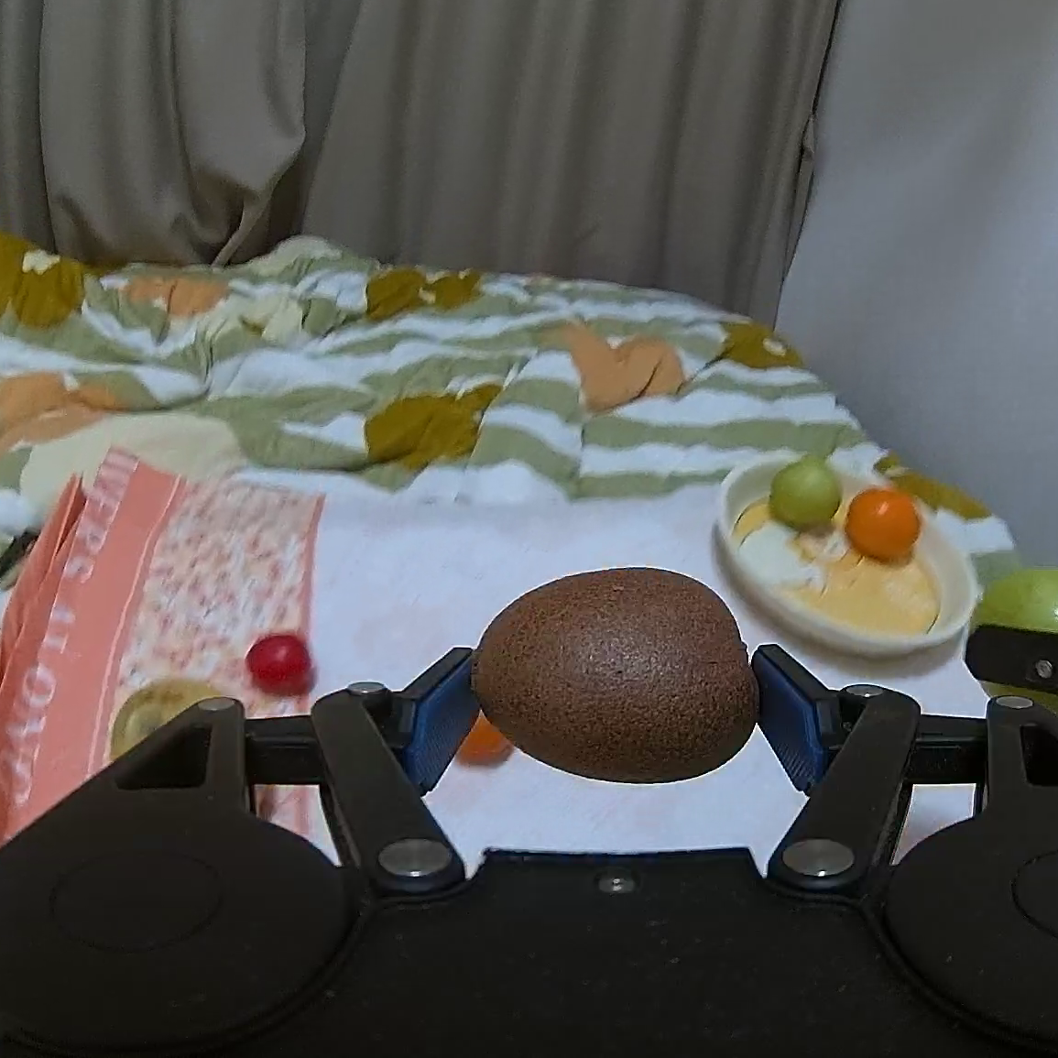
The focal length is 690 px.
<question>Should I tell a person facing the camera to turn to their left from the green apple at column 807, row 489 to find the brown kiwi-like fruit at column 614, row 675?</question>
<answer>no</answer>
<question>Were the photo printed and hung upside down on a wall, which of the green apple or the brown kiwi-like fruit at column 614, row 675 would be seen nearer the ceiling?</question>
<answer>the brown kiwi-like fruit</answer>
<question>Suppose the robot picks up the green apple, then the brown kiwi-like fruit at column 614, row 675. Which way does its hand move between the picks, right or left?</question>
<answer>left</answer>
